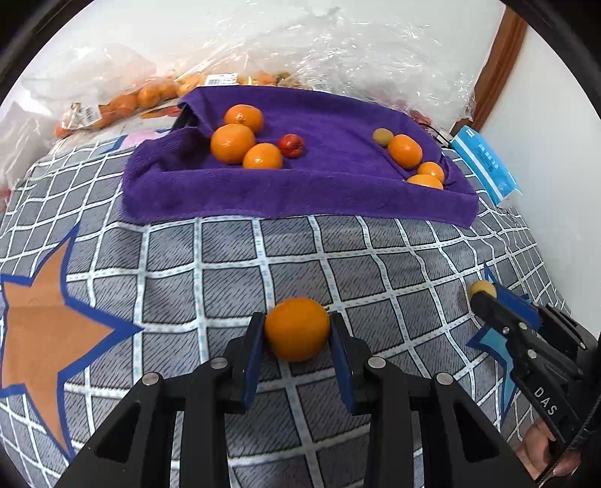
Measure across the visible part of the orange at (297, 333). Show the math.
Actual size: about 3.1 cm
Edges: (297, 297), (297, 361)
Size in pixels = 361 - 297 = 64 px
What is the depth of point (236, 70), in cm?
25.8
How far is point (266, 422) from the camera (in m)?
0.094
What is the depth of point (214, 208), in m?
0.153
